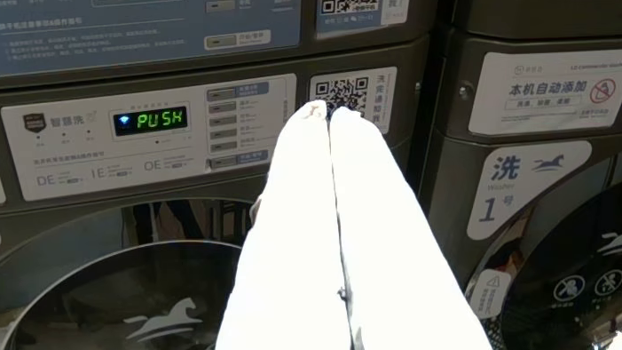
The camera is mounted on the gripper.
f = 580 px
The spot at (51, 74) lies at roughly 0.494 metres from the camera.
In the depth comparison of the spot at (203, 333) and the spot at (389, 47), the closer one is the spot at (389, 47).
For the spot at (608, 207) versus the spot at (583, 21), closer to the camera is the spot at (583, 21).
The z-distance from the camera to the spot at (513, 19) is 0.630 metres.
